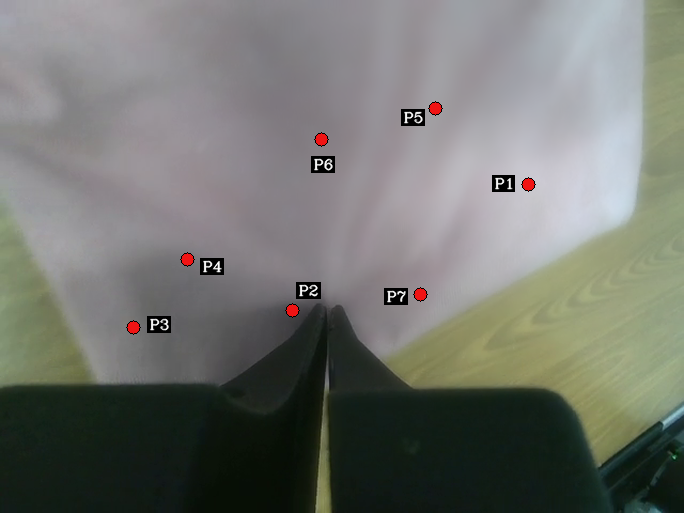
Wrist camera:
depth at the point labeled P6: 13.9 cm
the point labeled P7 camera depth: 18.3 cm
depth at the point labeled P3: 13.0 cm
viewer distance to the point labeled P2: 15.7 cm
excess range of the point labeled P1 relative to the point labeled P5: 3.6 cm
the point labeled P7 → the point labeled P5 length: 7.7 cm
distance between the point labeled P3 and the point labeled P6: 8.5 cm
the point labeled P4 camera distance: 13.1 cm
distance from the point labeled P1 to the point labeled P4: 15.2 cm
